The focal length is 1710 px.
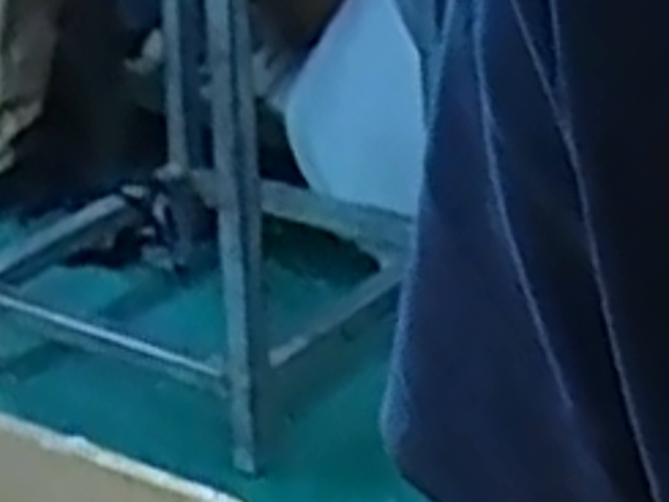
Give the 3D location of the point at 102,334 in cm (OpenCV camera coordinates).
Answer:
(-23.2, 8.3, 169.7)

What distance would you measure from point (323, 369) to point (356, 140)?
285 millimetres

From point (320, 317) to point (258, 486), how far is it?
0.171m

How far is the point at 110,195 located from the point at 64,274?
0.132 meters

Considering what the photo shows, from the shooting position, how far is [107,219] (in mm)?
1844

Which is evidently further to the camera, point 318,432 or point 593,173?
point 318,432

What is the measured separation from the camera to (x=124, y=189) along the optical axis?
186.6 centimetres

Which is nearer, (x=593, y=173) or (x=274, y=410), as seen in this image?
(x=593, y=173)

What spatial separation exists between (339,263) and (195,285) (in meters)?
0.157

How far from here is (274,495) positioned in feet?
4.899

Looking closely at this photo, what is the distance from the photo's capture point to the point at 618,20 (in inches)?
11.96

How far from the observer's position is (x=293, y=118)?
1797mm

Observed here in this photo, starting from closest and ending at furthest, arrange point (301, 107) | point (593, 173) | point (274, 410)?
1. point (593, 173)
2. point (274, 410)
3. point (301, 107)

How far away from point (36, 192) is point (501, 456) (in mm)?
1628

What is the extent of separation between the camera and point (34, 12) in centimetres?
198.9

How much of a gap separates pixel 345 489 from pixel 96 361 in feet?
1.003

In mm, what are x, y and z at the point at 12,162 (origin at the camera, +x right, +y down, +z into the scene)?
(-383, -106, 2016)

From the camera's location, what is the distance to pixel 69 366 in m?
1.651

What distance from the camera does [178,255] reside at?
6.113 feet

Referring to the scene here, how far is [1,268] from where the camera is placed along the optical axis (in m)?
1.703

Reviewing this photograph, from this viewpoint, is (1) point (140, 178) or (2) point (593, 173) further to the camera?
(1) point (140, 178)

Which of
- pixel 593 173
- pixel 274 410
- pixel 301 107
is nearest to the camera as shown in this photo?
pixel 593 173

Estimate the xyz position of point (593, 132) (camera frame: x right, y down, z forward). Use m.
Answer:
(0.047, -0.021, 0.312)
